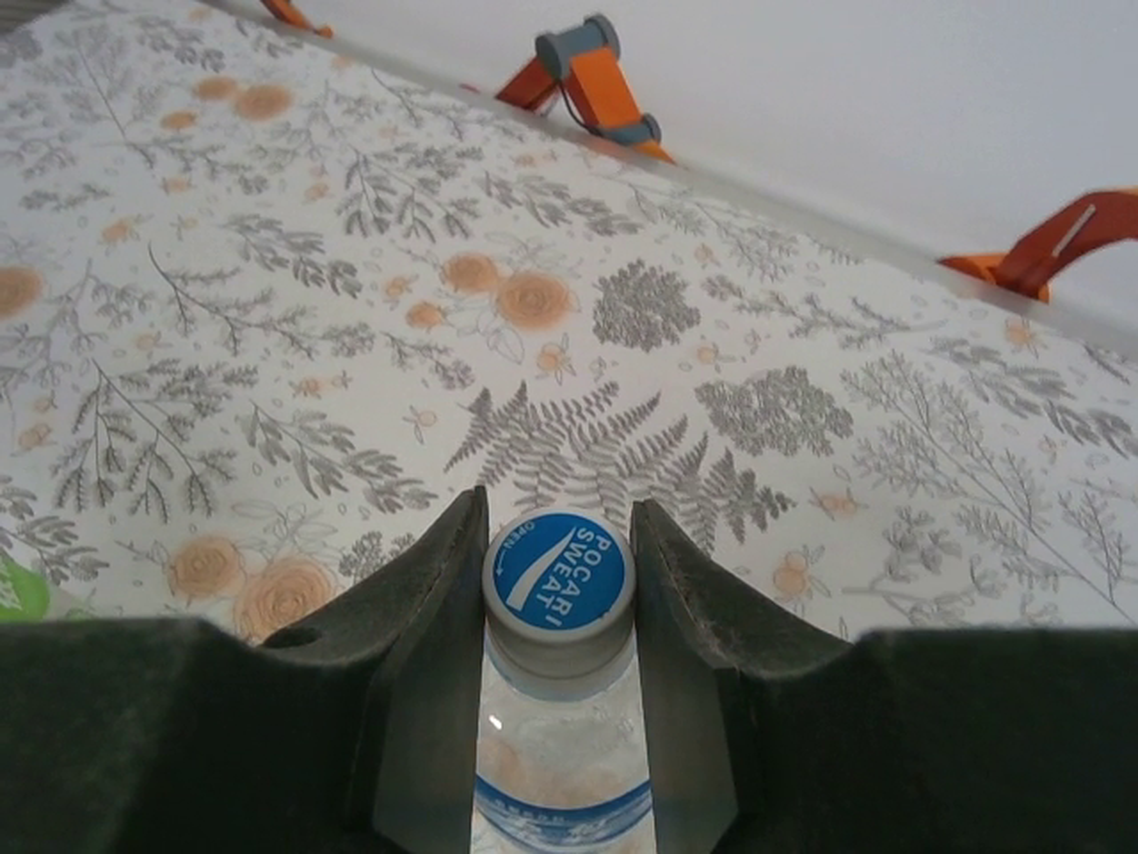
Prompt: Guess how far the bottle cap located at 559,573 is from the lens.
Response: About 12.7 centimeters.

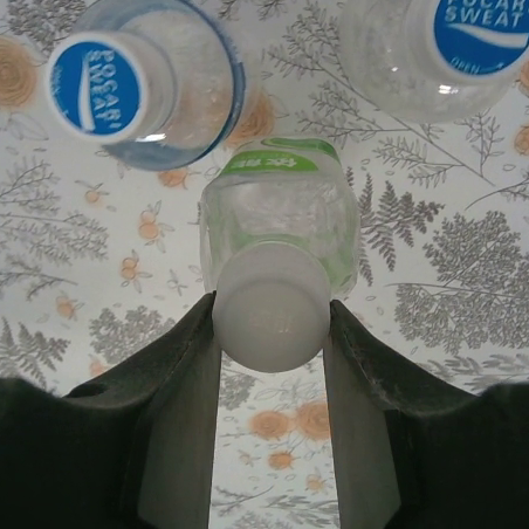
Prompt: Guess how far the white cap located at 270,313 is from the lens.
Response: About 12.6 centimeters.

